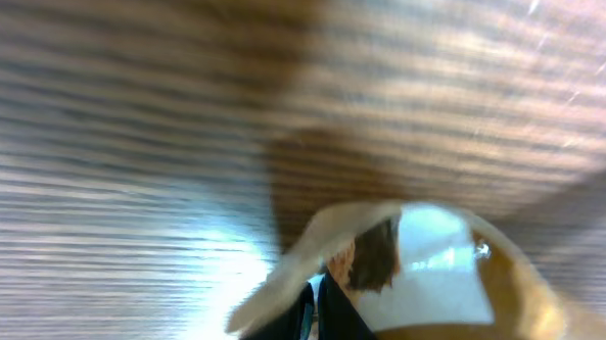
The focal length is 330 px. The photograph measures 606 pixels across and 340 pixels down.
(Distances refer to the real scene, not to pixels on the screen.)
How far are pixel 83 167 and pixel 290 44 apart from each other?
0.053 meters

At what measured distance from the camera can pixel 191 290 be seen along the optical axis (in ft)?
0.338

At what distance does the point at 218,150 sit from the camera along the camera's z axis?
2.89 inches

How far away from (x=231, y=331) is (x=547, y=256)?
111 millimetres

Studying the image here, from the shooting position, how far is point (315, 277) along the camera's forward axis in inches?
3.50

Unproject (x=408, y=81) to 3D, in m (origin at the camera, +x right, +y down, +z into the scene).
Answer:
(0.021, -0.018, 0.068)

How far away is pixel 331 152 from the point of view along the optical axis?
7.7 centimetres

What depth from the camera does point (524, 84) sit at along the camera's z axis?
0.070m

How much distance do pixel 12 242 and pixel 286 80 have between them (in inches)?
3.23

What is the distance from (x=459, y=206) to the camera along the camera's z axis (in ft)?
0.300

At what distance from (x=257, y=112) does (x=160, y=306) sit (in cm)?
7.7

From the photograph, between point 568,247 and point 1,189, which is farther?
point 568,247

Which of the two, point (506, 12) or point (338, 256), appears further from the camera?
point (338, 256)

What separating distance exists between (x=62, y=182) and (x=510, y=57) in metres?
0.100

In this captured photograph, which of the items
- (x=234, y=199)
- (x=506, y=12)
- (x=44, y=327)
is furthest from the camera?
(x=44, y=327)

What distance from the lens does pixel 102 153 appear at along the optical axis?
7.1cm

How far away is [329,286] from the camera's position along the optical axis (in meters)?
0.079

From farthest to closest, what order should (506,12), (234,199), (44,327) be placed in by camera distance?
(44,327), (234,199), (506,12)

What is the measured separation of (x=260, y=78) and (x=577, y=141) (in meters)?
0.079

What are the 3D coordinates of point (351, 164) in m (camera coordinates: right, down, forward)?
(0.011, -0.001, 0.079)

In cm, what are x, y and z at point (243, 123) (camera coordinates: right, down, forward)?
(-1.2, -1.0, 7.0)

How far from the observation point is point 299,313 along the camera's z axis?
6.8 cm

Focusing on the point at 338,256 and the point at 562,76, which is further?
the point at 338,256
